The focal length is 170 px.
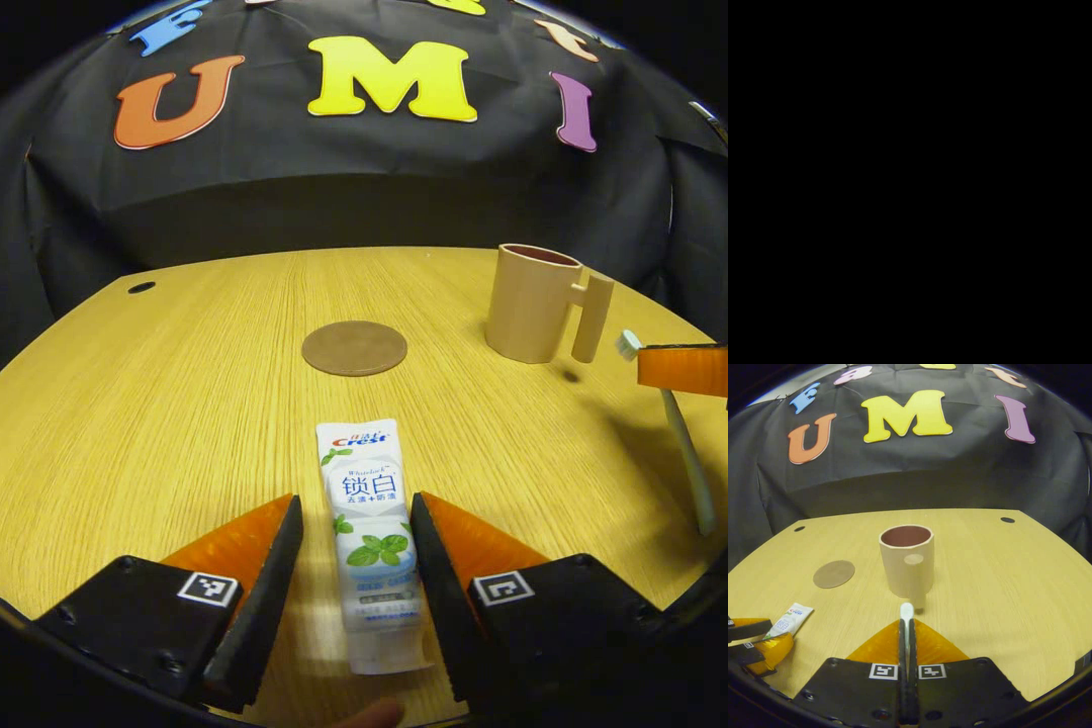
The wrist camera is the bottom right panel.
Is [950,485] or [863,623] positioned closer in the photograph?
[863,623]

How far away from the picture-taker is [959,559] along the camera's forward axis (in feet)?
1.04

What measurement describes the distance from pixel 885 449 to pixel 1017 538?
1.939 ft

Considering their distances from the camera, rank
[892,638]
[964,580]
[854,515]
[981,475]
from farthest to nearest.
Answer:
[854,515], [981,475], [964,580], [892,638]

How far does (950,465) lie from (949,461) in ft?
0.06

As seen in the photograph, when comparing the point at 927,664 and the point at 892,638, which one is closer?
the point at 927,664

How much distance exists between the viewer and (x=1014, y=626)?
160mm

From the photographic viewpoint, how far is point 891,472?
577 millimetres

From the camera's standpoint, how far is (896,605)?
9.03 inches

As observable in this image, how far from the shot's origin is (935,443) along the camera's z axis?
49.2 centimetres

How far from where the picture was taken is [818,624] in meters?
0.19

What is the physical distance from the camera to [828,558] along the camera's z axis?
36.6cm

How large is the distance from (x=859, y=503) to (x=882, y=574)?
1.575 feet

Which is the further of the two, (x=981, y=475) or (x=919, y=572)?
(x=981, y=475)

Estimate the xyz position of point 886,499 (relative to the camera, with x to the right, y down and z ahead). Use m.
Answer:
(-0.096, -0.218, 0.639)

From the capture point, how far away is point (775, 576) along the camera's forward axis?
0.30 metres

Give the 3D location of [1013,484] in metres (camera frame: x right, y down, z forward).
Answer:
(0.409, -0.282, 0.508)

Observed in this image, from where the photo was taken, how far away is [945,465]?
0.53 metres

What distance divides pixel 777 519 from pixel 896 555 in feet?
3.34

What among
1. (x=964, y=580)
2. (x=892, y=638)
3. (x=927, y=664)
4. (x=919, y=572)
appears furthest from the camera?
(x=964, y=580)

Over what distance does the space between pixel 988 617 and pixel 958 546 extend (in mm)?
208

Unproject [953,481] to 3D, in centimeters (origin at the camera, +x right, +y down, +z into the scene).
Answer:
(16.6, -28.0, 56.1)

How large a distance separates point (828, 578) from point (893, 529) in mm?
180
